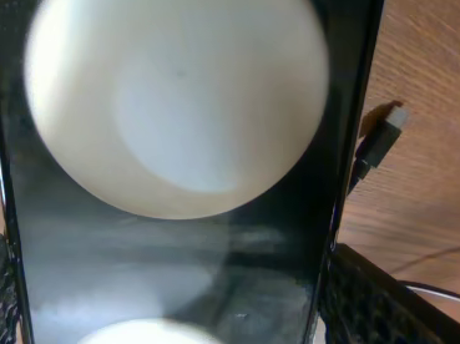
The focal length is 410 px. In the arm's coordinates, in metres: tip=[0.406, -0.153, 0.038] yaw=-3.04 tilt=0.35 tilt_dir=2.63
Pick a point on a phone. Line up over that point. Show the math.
Phone: at (220, 273)
Going straight down, the gripper lands at: (173, 263)
Gap right in the picture ≈ 0.009 m
Gap up in the picture ≈ 0.005 m (measured in the arm's xy plane; from this camera angle, the point appears below the landing spot)
Picture right, in the arm's axes = (cos(yaw), sin(yaw)) = (cos(-3.04), sin(-3.04)) = (-0.995, -0.101)
Picture up, in the arm's axes = (-sin(yaw), cos(yaw)) = (0.101, -0.995)
Move = gap right * picture right + gap up * picture up = 0.009 * (-0.995, -0.101) + 0.005 * (0.101, -0.995) = (-0.008, -0.006) m
Target = tip + move = (0.406, -0.153) + (-0.008, -0.006) = (0.398, -0.159) m
Distance to move = sqrt((-0.008)^2 + (-0.006)^2) = 0.010 m
Already lined up (within 0.02 m)? 0.010 < 0.02, so yes
